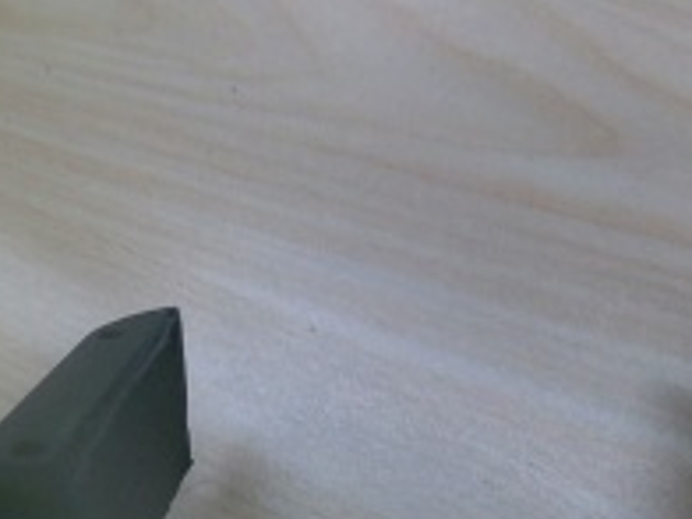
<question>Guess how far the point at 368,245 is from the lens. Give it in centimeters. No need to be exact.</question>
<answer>approximately 13 centimeters</answer>
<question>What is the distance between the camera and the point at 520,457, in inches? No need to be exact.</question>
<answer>approximately 4 inches</answer>
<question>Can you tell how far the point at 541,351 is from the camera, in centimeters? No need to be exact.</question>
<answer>approximately 11 centimeters</answer>
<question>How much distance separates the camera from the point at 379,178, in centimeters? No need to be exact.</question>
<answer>approximately 13 centimeters</answer>
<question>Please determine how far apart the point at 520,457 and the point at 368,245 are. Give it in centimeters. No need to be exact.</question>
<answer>approximately 4 centimeters</answer>
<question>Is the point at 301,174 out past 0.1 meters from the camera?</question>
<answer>yes</answer>
